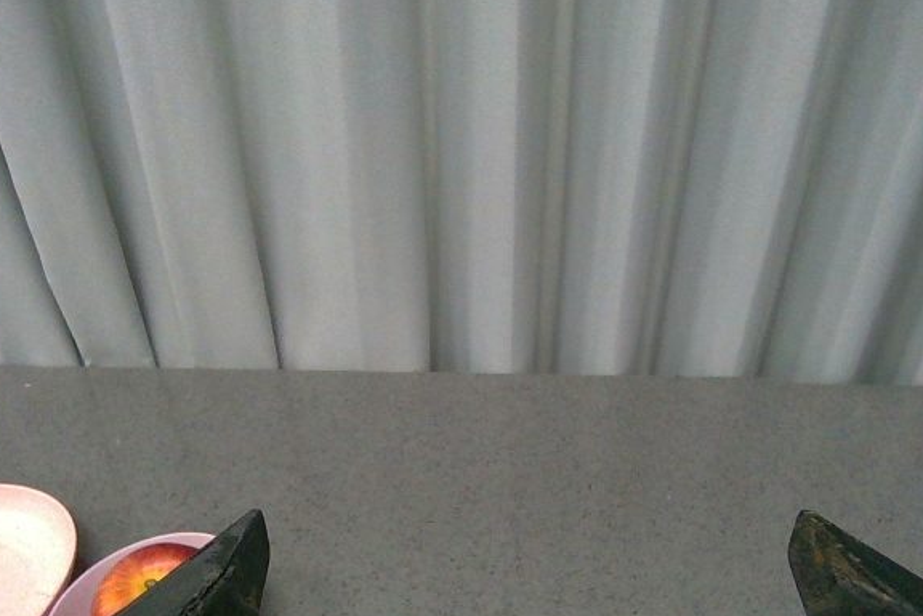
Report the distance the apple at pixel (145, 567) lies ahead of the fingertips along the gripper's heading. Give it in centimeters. 20 centimeters
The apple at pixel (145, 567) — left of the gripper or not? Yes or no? Yes
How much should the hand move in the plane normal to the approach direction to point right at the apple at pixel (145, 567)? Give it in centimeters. Left: 20 centimeters, then down: 22 centimeters
